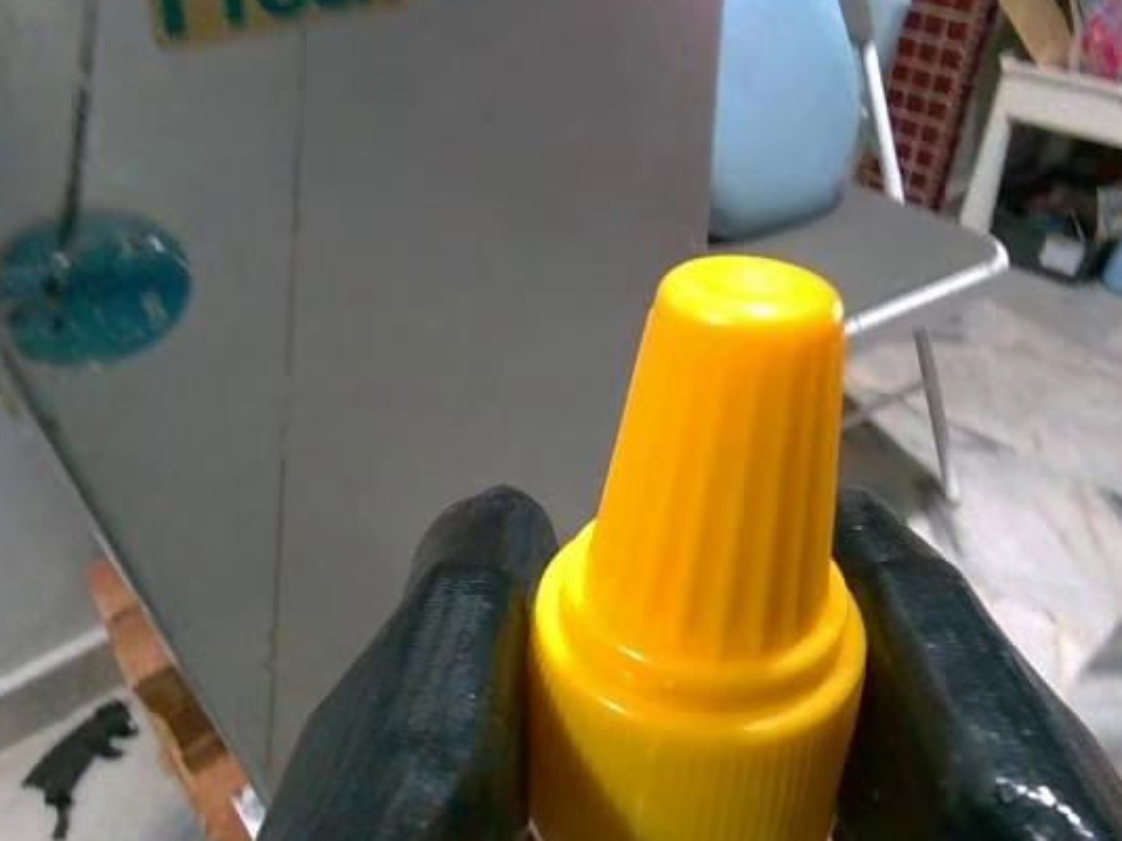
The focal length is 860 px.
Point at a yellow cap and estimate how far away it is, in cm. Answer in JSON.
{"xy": [700, 661], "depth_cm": 6.2}
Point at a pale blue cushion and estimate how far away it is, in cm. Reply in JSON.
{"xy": [788, 83], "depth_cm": 99.4}
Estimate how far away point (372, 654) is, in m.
0.066
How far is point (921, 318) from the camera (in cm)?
95.6
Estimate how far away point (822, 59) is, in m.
1.014
